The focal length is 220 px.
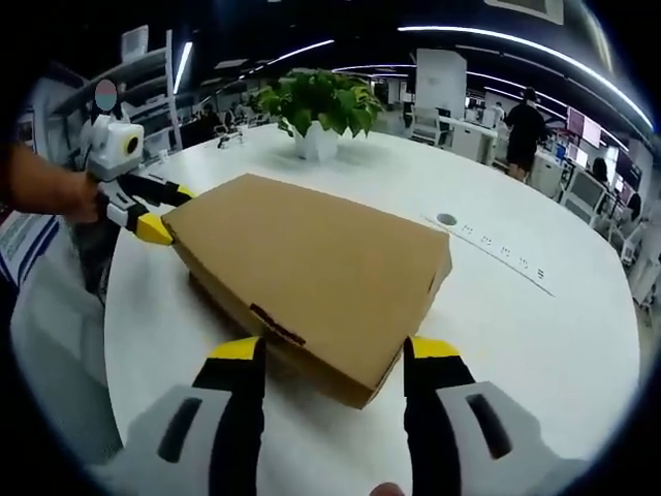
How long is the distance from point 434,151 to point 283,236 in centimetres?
85.4

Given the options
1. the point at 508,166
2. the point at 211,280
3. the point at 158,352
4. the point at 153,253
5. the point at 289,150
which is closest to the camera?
the point at 211,280

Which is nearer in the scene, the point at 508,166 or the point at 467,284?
the point at 467,284

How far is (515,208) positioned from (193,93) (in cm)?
743.8

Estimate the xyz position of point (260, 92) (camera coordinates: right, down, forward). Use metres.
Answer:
(-0.213, -0.459, 0.516)

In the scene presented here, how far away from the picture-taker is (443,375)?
0.211 ft

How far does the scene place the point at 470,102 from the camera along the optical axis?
12.894ft

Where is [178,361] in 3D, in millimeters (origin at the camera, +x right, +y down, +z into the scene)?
(-166, 126, 167)

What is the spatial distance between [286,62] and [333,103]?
680.4 cm

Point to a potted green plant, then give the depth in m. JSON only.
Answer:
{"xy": [320, 103], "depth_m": 0.493}

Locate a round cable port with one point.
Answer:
[446,219]

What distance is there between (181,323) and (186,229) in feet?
0.394

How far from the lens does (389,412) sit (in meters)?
0.138

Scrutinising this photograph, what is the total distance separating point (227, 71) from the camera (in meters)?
4.367

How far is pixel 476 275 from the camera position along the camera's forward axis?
25.3cm

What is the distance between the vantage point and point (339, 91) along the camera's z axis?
0.457 meters

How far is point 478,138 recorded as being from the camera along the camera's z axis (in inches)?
81.38

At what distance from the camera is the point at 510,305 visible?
0.677ft

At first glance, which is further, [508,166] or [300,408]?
[508,166]
